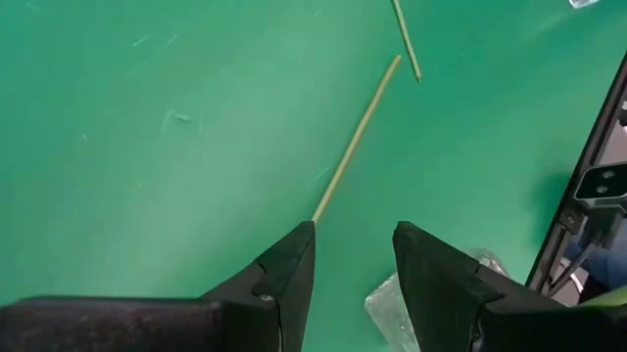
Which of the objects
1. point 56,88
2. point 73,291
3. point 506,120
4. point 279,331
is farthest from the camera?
point 506,120

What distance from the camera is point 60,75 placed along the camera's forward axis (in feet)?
0.719

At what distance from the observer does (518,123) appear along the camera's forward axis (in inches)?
12.80

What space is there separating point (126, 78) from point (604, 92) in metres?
0.502

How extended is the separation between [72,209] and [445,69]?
1.091 ft

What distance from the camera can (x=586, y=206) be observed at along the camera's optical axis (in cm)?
29.8

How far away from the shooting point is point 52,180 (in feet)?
0.673

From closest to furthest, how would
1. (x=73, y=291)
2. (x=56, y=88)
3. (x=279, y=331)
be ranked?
(x=279, y=331) < (x=73, y=291) < (x=56, y=88)

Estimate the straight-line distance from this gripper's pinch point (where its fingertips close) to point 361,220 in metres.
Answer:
0.150

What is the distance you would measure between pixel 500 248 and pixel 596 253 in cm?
8.9

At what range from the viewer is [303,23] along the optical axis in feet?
0.922

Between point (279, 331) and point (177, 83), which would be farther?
point (177, 83)

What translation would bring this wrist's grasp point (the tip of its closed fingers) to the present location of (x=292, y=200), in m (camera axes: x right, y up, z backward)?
(-0.029, 0.002, -0.135)

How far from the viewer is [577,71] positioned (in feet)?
1.204

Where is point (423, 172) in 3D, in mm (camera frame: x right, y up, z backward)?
(95, 6, -282)

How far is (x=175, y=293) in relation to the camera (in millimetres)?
210

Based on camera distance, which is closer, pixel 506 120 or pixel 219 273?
pixel 219 273

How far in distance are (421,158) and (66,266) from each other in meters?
0.276

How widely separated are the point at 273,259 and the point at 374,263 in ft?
0.632

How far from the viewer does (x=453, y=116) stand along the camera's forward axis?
304 mm

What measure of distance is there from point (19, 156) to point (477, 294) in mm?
267

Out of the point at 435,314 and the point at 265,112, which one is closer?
the point at 435,314

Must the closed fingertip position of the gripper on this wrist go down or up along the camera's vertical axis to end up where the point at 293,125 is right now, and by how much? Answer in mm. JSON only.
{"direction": "up", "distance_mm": 62}

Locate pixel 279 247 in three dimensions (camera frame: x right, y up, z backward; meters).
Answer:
(-0.009, -0.018, -0.081)

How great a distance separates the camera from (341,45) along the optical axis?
0.287 metres

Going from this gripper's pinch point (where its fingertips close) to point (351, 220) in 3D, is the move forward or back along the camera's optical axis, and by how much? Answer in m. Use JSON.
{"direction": "forward", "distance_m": 0.144}

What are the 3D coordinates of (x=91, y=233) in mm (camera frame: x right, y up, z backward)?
(-146, -35, -205)
